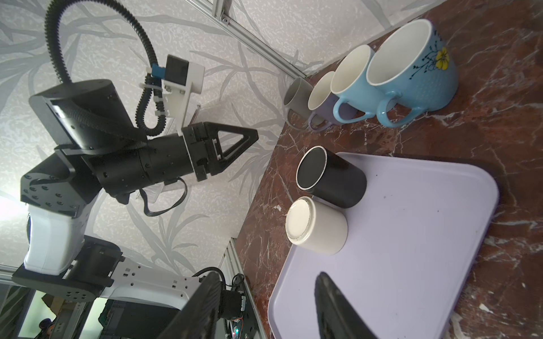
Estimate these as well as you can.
Prompt: Sliding the flower-painted blue mug seen at (411, 68) straight sideways out of the frame, which way is the shorter trip, right or left?
Response: right

Prompt: Seen from in front of a backlit sign showing this photo, does the black mug seen at (329, 177) appear to the left or right of the flower-painted blue mug seen at (411, 68)?
Response: left

Prompt: Suppose the gripper grabbed at its current spot and missed the black mug seen at (329, 177); from the camera's view, was the black mug seen at (329, 177) to the right or left of the miss?
Response: right

Prompt: Sweeping a ruler's edge bottom-to-top across the picture, which object does it meet first, the flower-painted blue mug seen at (411, 68) or the black mug seen at (329, 177)?
Response: the black mug

